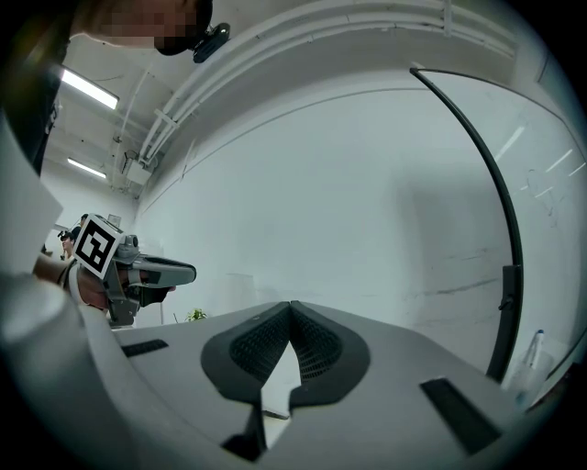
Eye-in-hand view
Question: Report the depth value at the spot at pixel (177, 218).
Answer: 115.4 cm from the camera.

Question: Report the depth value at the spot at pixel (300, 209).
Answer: 59.5 cm from the camera.

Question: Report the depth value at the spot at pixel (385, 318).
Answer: 36.8 cm from the camera.

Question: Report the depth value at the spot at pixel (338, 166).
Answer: 56.8 cm from the camera.

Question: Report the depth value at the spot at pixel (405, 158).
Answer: 44.9 cm from the camera.

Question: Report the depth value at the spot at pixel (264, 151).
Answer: 80.3 cm from the camera.

